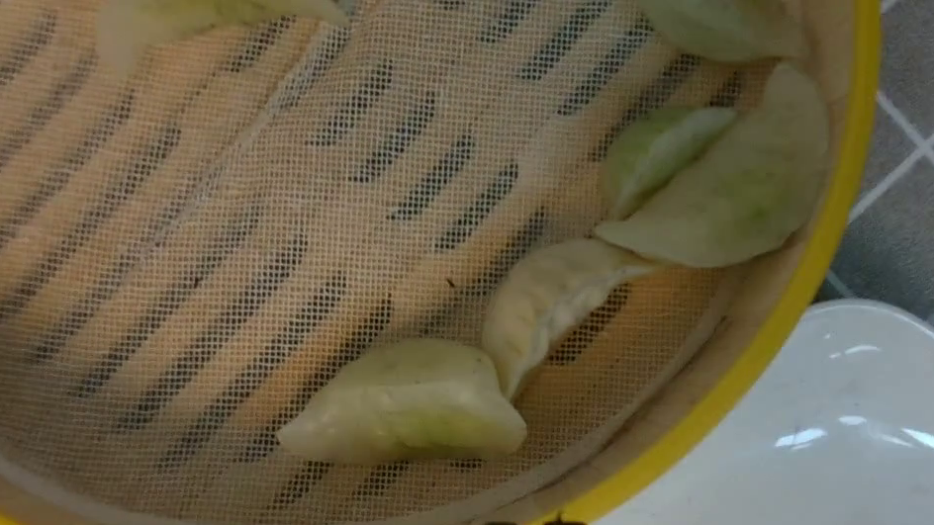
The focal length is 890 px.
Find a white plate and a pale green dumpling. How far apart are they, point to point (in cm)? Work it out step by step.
White plate: pixel (884, 486), depth ≈ 25.0 cm
Pale green dumpling: pixel (409, 405), depth ≈ 21.9 cm
Difference in the image plane ≈ 13.1 cm
Depth difference = 25.0 - 21.9 = 3.1 cm
Straight-line distance = √(difference in the image plane² + depth difference²) = √(13.1² + 3.1²) = 13.5 cm
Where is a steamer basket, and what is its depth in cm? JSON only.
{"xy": [184, 224], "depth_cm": 22.0}
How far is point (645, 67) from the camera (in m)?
0.225
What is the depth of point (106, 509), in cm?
21.5
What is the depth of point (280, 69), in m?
0.221
